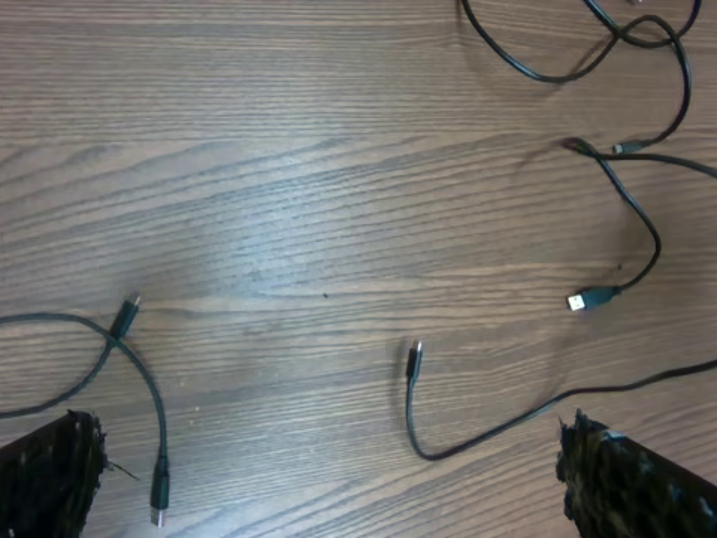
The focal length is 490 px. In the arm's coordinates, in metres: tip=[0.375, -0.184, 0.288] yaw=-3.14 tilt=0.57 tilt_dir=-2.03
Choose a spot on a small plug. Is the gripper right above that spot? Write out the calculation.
Small plug: pixel (592, 298)
Going straight down, the gripper lands at: (232, 327)
Gap right in the picture: about 0.335 m
Gap up in the picture: about 0.026 m
Picture right, in the arm's axes = (cos(yaw), sin(yaw)) = (cos(-3.14), sin(-3.14)) = (-1.000, -0.002)
Picture up, in the arm's axes = (-sin(yaw), cos(yaw)) = (0.002, -1.000)
Move = gap right * picture right + gap up * picture up = 0.335 * (-1.000, -0.002) + 0.026 * (0.002, -1.000) = (-0.335, -0.027) m
New position = tip + move = (0.375, -0.184) + (-0.335, -0.027) = (0.040, -0.211) m
Length of the move = sqrt((-0.335)^2 + (-0.027)^2) = 0.336 m
Lined up (within 0.02 m)? 0.336 >= 0.02, so no
